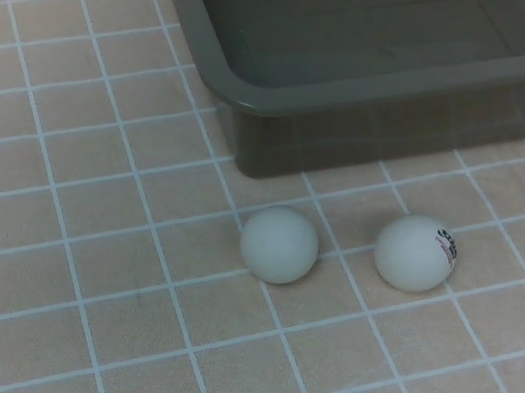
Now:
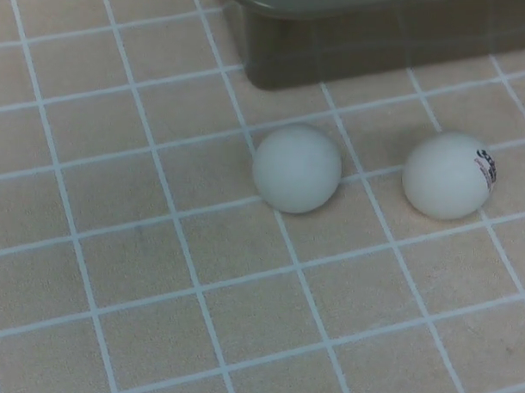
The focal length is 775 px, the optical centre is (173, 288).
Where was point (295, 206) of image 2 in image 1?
[278, 277]
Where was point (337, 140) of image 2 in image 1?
[317, 222]
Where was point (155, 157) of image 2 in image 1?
[154, 234]
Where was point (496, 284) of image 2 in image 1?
[461, 349]
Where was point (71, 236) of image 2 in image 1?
[77, 301]
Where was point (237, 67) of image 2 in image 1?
[227, 158]
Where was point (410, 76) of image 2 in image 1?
[382, 167]
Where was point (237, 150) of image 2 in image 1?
[227, 229]
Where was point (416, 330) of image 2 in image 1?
[388, 390]
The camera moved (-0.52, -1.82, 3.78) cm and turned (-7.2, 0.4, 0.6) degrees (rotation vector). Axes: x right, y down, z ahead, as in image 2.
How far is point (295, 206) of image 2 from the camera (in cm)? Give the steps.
Match in image 1: (278, 277)
Lens distortion: small
Without the rotation = (278, 277) rotated by (7.2, -0.4, -0.6) degrees = (273, 178)
Shift in y = 178 - 206 = -28 px
Pixels from centre = 178 - 288 = -110 px
Depth = (focal length · move down - pixels from centre · move ahead) / shift = (775 · (-1.82) - (-110) · 3.78) / (-28) = (-1410.5 - (-415.8)) / (-28) = -994.7 / (-28) = 35.5 cm
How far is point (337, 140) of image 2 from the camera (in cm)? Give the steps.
Match in image 1: (317, 222)
Lens distortion: small
Without the rotation = (317, 222) rotated by (7.2, -0.4, -0.6) degrees = (313, 121)
Shift in x = 313 - 337 = -24 px
Pixels from centre = 313 - 173 = 140 px
Depth = (focal length · move right - pixels from centre · move ahead) / shift = (775 · (-0.52) - 140 · 3.78) / (-24) = (-403 - 529.2) / (-24) = -932.2 / (-24) = 38.8 cm
